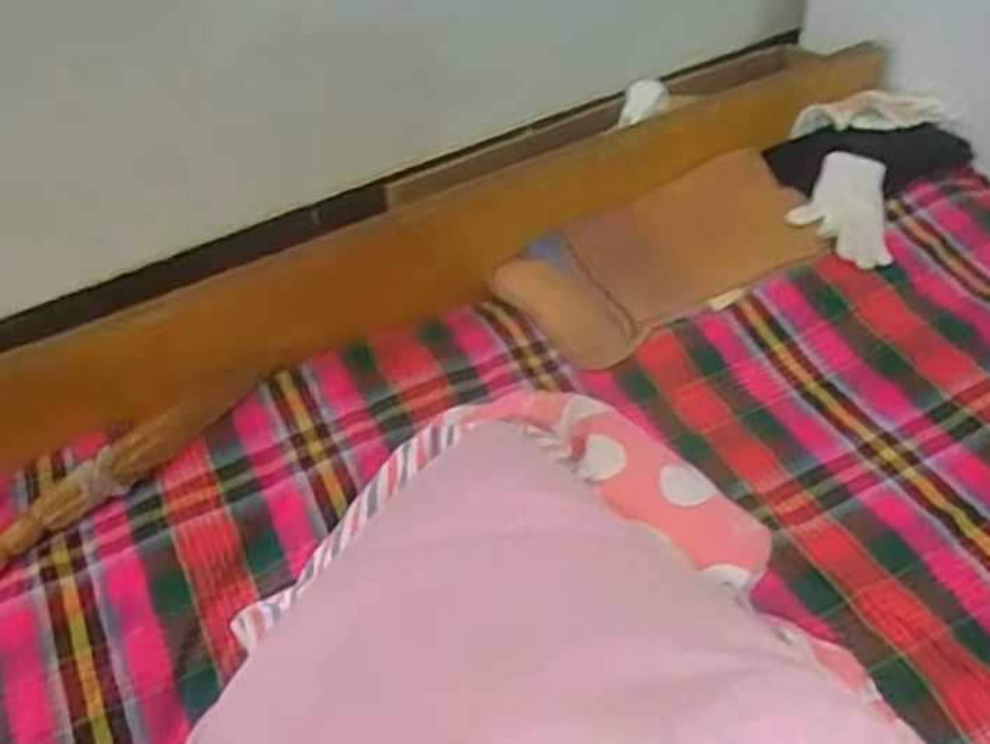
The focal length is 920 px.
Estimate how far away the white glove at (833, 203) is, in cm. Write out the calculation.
Edges: (856, 154), (856, 266)
Actual size ≈ 15.4 cm
Size in pixels = 266 - 154 = 112 px
Distance = focal length · actual size / size in pixels = 920 · 15.4 / 112 = 126.5 cm
